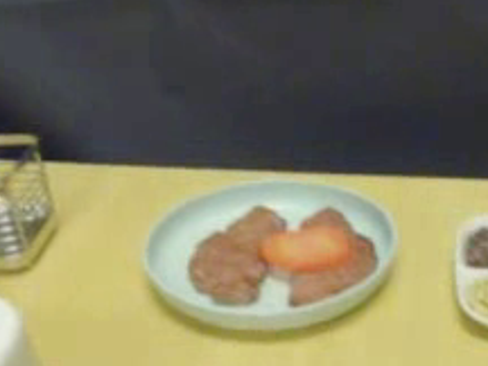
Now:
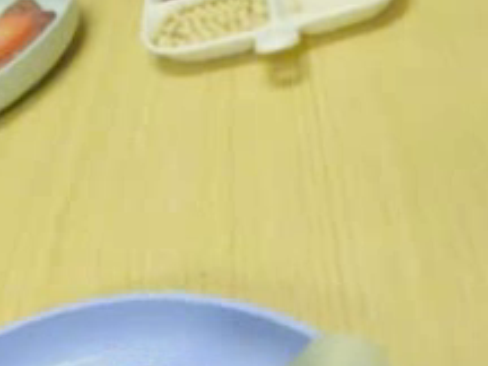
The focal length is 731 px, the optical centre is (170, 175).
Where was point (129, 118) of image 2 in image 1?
[439, 365]
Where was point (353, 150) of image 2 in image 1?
out of view
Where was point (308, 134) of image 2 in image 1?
out of view
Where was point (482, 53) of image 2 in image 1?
out of view
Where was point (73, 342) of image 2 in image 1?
out of view
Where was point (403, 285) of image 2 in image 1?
out of view
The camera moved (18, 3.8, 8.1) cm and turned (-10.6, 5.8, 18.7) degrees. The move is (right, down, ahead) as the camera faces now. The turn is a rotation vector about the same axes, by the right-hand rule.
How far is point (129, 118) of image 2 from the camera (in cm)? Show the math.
Match in image 1: (439, 365)
Lens distortion: too large to triangulate
Depth ~ 39.9 cm
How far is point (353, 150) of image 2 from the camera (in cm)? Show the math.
Match in image 1: out of view, so can't triangulate
Depth ~ 31.6 cm
